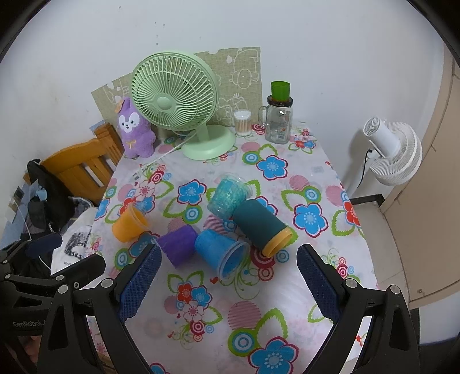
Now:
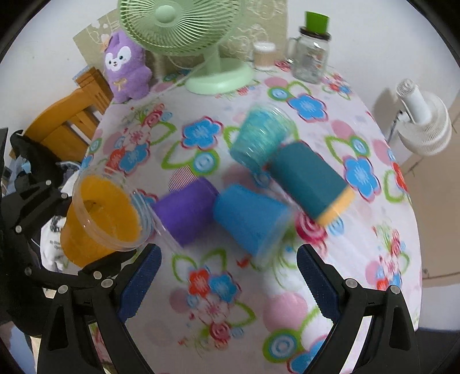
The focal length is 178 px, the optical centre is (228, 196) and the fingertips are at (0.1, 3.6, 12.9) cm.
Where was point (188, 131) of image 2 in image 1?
[182, 190]
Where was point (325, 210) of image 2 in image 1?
[266, 246]
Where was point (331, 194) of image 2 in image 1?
[269, 234]
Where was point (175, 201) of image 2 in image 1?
[171, 238]
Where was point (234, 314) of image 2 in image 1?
[207, 315]
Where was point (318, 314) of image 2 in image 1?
[270, 318]
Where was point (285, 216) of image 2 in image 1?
[242, 250]
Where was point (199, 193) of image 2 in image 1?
[186, 234]
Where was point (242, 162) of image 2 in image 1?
[217, 215]
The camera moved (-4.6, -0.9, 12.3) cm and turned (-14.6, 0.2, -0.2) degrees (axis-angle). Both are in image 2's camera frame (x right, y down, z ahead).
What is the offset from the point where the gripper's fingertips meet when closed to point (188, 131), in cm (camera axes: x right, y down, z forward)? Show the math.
Match in image 1: (182, 190)
Lens distortion: too large to triangulate
Estimated depth ≈ 30.6 cm
Right of the camera ≈ -7.4 cm
Down from the camera ≈ -12.1 cm
Offset = (right, down, depth) - fingertips = (-7.4, -12.1, 30.6) - (0.1, 3.6, 12.9) = (-7.5, -15.7, 17.7) cm
Would the fingertips close on that exact spot? no
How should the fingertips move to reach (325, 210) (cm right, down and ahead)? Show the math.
Match in image 1: (266, 246)
Lens distortion: too large to triangulate
Estimated depth ≈ 17.5 cm
Right of the camera ≈ 10.7 cm
Down from the camera ≈ 1.5 cm
Offset = (right, down, depth) - fingertips = (10.7, 1.5, 17.5) - (0.1, 3.6, 12.9) = (10.6, -2.1, 4.6) cm
Would the fingertips close on that exact spot? no
